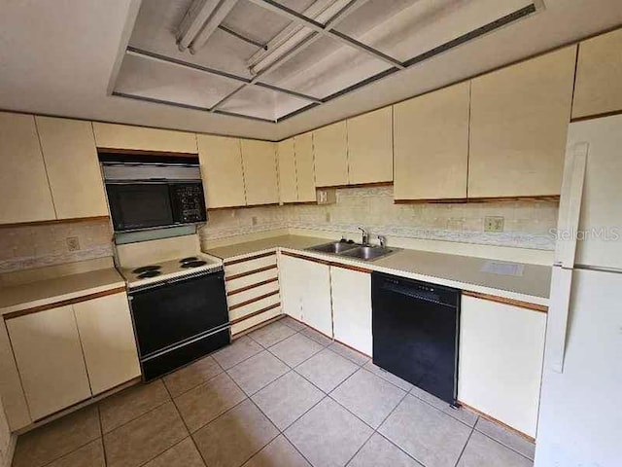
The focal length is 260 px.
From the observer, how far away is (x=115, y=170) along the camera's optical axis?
204 cm

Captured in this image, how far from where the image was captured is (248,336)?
8.89 feet

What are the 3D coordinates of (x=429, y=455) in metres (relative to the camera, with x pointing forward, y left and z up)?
(1.42, -0.65, -1.22)

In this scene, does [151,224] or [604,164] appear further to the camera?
[151,224]

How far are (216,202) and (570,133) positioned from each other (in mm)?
2579

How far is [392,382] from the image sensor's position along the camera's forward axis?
1.96 metres

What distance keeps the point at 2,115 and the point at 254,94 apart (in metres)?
1.63

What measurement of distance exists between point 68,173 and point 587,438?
10.9 feet

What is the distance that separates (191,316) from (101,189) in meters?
1.25

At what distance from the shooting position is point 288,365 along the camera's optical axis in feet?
7.27

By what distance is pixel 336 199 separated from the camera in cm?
293

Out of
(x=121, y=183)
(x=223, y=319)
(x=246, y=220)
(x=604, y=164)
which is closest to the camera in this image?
(x=604, y=164)

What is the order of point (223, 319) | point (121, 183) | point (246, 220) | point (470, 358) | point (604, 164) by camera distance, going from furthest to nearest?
point (246, 220) → point (223, 319) → point (121, 183) → point (470, 358) → point (604, 164)

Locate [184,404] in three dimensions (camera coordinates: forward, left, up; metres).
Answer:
(1.87, 0.92, -1.24)

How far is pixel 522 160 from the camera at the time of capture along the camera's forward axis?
4.74ft

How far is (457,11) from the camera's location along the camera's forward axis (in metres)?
1.19

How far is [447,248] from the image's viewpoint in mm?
2076

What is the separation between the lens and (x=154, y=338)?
81.7 inches

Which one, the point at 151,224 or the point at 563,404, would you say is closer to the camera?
the point at 563,404

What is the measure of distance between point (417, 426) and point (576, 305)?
3.71ft

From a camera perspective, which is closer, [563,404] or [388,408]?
[563,404]

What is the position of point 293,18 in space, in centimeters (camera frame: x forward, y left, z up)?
(98, 6, 82)

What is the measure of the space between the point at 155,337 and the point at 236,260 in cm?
91
